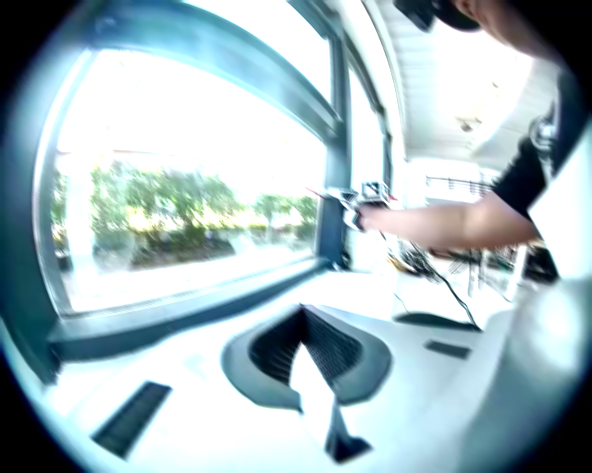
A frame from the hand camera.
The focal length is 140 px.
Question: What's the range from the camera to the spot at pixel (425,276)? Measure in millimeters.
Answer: 1530

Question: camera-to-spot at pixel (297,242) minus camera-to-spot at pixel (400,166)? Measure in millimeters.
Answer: -1779

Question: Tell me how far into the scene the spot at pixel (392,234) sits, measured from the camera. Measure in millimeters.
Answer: 358

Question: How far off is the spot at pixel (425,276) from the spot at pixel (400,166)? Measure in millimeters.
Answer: 2230

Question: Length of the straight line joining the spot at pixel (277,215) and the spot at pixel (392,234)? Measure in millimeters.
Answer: 377

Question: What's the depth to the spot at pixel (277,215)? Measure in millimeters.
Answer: 494

